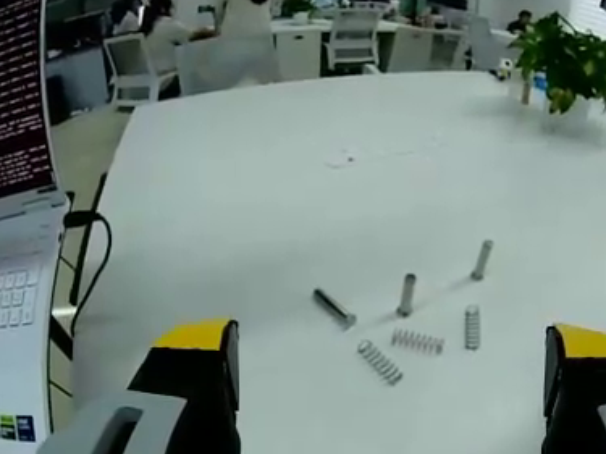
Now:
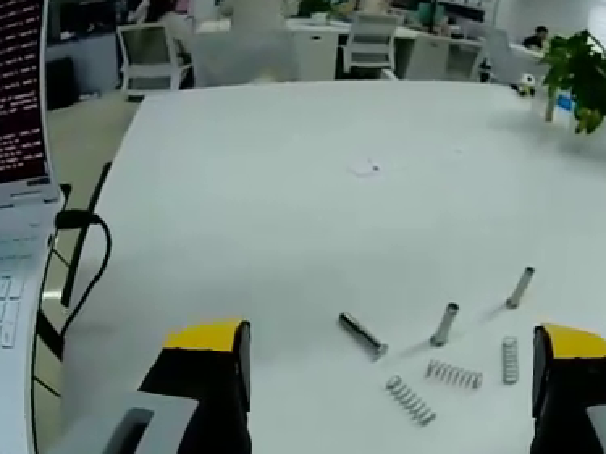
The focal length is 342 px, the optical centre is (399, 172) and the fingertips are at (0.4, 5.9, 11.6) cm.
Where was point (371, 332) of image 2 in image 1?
[340, 304]
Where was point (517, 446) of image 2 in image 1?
[480, 407]
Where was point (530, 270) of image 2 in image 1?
[489, 243]
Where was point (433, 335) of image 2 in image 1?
[399, 306]
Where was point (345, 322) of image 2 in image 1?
[318, 296]
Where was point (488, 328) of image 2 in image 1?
[452, 298]
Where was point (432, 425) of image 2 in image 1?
[399, 384]
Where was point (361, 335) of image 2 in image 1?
[332, 307]
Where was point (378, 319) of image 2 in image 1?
[348, 293]
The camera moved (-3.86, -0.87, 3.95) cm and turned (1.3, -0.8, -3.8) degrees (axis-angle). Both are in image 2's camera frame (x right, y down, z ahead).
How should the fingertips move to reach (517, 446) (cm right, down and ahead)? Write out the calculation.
Match in image 1: (480, 407)
Lens distortion: too large to triangulate
Depth by eye ≈ 21.0 cm
Right of the camera ≈ 10.1 cm
Down from the camera ≈ 23.5 cm
From the fingertips = (right, down, depth) - fingertips = (10.1, 23.5, 21.0) - (0.4, 5.9, 11.6) = (9.7, 17.6, 9.4) cm
Between the fingers? no
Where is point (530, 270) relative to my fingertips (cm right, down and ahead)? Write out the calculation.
Match in image 1: (489, 243)
Lens distortion: too large to triangulate
Depth by eye ≈ 34.1 cm
Right of the camera ≈ 14.2 cm
Down from the camera ≈ 10.6 cm
From the fingertips = (right, down, depth) - fingertips = (14.2, 10.6, 34.1) - (0.4, 5.9, 11.6) = (13.8, 4.7, 22.5) cm
Between the fingers? no
